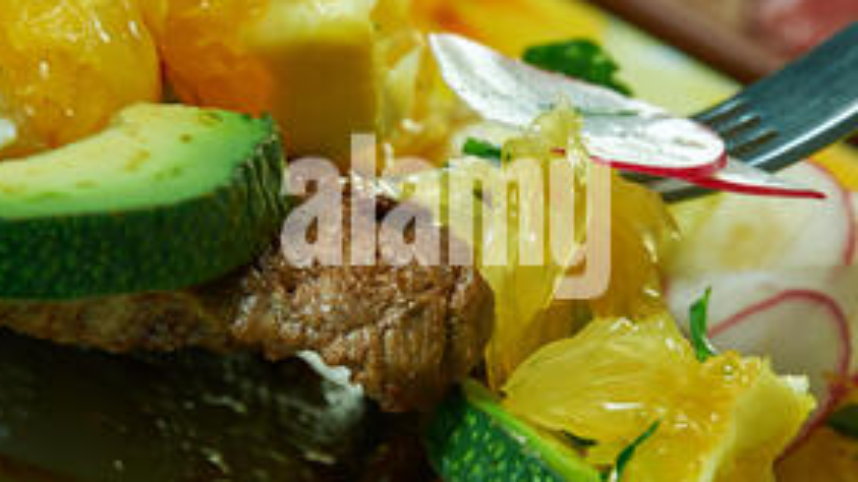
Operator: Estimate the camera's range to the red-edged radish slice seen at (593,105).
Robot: 26.7 cm.
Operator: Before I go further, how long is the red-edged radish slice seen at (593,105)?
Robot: 3.8 cm.
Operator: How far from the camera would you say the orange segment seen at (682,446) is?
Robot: 22.3 cm.
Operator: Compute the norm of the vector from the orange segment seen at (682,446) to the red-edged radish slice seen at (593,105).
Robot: 5.9 cm.
